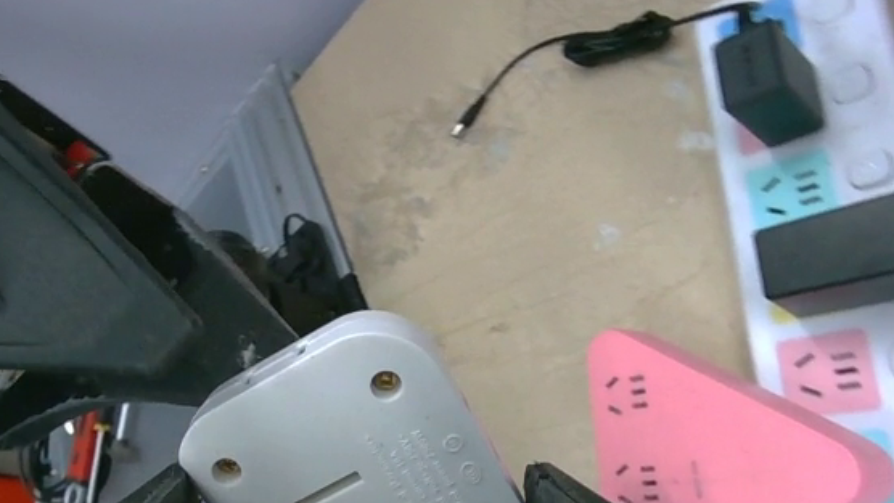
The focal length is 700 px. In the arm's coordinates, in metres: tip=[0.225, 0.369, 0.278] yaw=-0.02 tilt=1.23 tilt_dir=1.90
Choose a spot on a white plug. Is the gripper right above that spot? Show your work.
White plug: at (336, 455)
Where the gripper would land: (709, 480)
Gap right in the picture ≈ 0.018 m, ignoring height (the point only appears left of the landing spot because of the viewpoint)
Gap up in the picture ≈ -0.005 m, ignoring height (the point only appears above the landing spot because of the viewpoint)
Picture right, in the arm's axes = (cos(yaw), sin(yaw)) = (cos(-0.02), sin(-0.02)) = (1.000, -0.020)
Picture up, in the arm's axes = (-sin(yaw), cos(yaw)) = (0.020, 1.000)
Move = gap right × picture right + gap up × picture up = 0.018 × (1.000, -0.020) + (-0.005) × (0.020, 1.000) = (0.018, -0.005) m
New position = tip + move = (0.225, 0.369) + (0.018, -0.005) = (0.243, 0.364) m
Distance to move = √(0.018² + (-0.005)²) = 0.019 m
Lined up (within 0.02 m)? 0.019 < 0.02, so yes
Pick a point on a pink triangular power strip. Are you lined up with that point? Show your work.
Pink triangular power strip: at (745, 473)
Where the gripper would land: (709, 480)
Gap right in the picture ≈ 0.015 m
Gap up in the picture ≈ 0.001 m
Picture right, in the arm's axes = (cos(yaw), sin(yaw)) = (cos(-0.02), sin(-0.02)) = (1.000, -0.020)
Picture up, in the arm's axes = (-sin(yaw), cos(yaw)) = (0.020, 1.000)
Move = gap right × picture right + gap up × picture up = 0.015 × (1.000, -0.020) + 0.001 × (0.020, 1.000) = (0.015, 0.001) m
New position = tip + move = (0.225, 0.369) + (0.015, 0.001) = (0.240, 0.370) m
Distance to move = √(0.015² + 0.001²) = 0.015 m
Lined up (within 0.02 m)? 0.015 < 0.02, so yes
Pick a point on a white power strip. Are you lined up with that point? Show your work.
White power strip: at (877, 363)
Where the gripper would land: (709, 480)
Gap right in the picture ≈ 0.063 m
Gap up in the picture ≈ 0.045 m
Picture right, in the arm's axes = (cos(yaw), sin(yaw)) = (cos(-0.02), sin(-0.02)) = (1.000, -0.020)
Picture up, in the arm's axes = (-sin(yaw), cos(yaw)) = (0.020, 1.000)
Move = gap right × picture right + gap up × picture up = 0.063 × (1.000, -0.020) + 0.045 × (0.020, 1.000) = (0.064, 0.044) m
New position = tip + move = (0.225, 0.369) + (0.064, 0.044) = (0.289, 0.413) m
Distance to move = √(0.064² + 0.044²) = 0.078 m
Lined up (within 0.02 m)? 0.078 ≥ 0.02, so no
